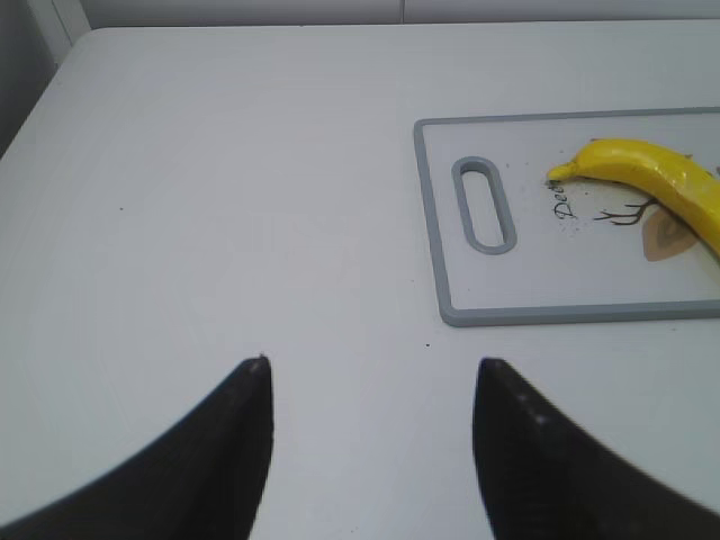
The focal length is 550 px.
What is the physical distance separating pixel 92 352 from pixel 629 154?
43.1 cm

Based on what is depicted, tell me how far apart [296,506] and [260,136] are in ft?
1.098

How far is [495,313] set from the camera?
388 mm

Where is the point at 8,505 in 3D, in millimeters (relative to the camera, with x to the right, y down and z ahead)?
(-205, 146, 321)

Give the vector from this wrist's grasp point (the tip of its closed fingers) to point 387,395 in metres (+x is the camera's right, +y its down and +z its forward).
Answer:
(0.013, 0.060, 0.239)

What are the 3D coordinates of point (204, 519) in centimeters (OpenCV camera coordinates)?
(-2.1, 3.5, 7.3)

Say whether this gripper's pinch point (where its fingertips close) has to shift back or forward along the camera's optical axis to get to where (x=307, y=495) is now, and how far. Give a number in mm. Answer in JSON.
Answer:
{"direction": "forward", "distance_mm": 201}

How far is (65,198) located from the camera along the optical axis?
1.570ft

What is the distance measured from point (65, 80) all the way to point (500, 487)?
63.7 centimetres

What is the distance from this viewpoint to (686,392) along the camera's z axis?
1.171ft

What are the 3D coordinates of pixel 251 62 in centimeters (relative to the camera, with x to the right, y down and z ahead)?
(-12.2, -20.9, 60.6)

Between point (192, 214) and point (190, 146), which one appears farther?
point (190, 146)

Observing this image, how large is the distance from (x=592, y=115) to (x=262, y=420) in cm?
50.8

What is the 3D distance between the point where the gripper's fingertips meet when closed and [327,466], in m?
0.233

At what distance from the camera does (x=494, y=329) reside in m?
0.389

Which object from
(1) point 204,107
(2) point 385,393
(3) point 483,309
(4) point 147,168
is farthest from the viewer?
(1) point 204,107

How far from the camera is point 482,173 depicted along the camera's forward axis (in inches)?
19.05

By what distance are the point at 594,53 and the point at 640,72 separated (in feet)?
0.174

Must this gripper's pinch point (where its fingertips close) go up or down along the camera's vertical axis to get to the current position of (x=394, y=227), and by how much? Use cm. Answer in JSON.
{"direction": "up", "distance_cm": 5.4}

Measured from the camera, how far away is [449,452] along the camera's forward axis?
0.335 m

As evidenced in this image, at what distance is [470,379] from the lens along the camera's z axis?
36.5 cm

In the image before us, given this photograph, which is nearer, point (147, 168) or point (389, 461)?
point (389, 461)

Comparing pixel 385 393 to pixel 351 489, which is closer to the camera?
pixel 351 489

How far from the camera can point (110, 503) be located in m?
0.067

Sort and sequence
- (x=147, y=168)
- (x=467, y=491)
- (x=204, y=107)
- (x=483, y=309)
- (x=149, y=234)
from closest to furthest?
(x=467, y=491)
(x=483, y=309)
(x=149, y=234)
(x=147, y=168)
(x=204, y=107)

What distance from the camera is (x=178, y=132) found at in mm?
533

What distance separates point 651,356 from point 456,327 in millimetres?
130
